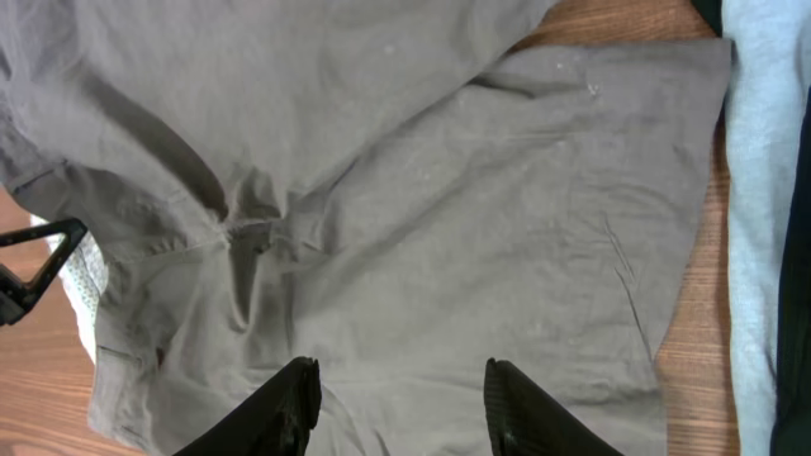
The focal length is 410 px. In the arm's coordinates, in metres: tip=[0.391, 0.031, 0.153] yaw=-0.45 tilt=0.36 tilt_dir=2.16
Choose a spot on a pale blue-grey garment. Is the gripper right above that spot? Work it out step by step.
Pale blue-grey garment: at (764, 23)
Where the gripper would land: (488, 221)
Error right in the picture ≈ 0.112 m
Error up in the picture ≈ 0.097 m
Picture right, in the arm's axes = (cos(yaw), sin(yaw)) = (cos(-0.45), sin(-0.45)) = (0.900, -0.435)
Picture up, in the arm's axes = (-sin(yaw), cos(yaw)) = (0.435, 0.900)
Move = error right · picture right + error up · picture up = 0.112 · (0.900, -0.435) + 0.097 · (0.435, 0.900) = (0.143, 0.039) m
Goal = tip + move = (0.391, 0.031) + (0.143, 0.039) = (0.534, 0.070) m
Length of the move = √(0.143² + 0.039²) = 0.148 m
Lined up (within 0.02 m)? 0.148 ≥ 0.02, so no
